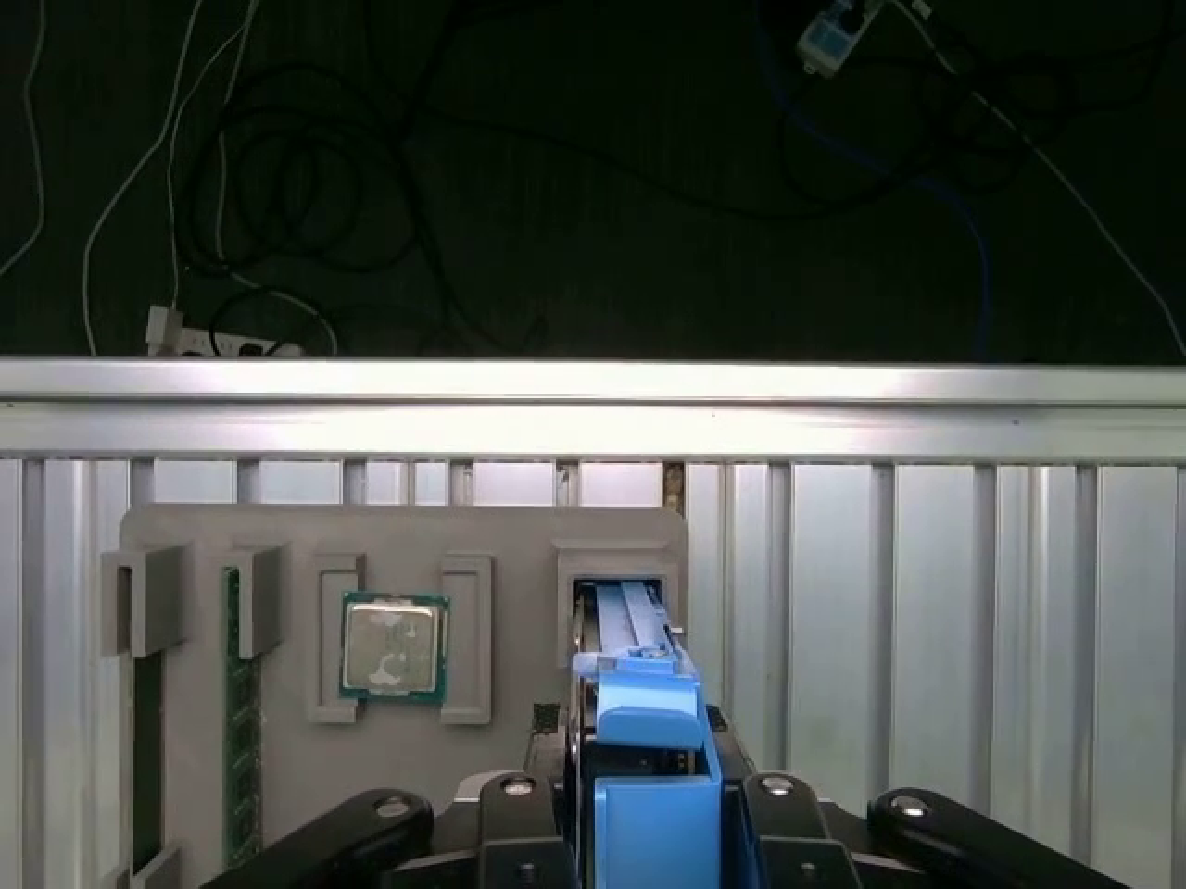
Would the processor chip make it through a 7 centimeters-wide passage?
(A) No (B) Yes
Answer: (B) Yes
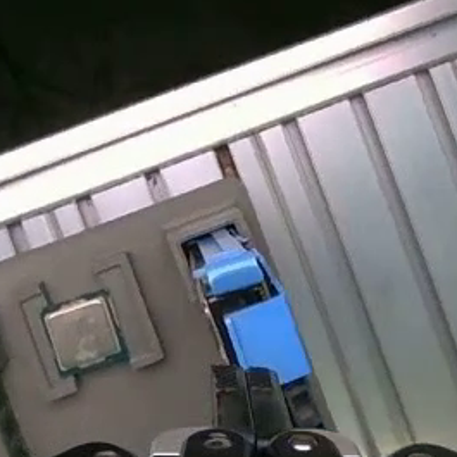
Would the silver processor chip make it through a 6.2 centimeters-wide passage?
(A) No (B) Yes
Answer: (B) Yes
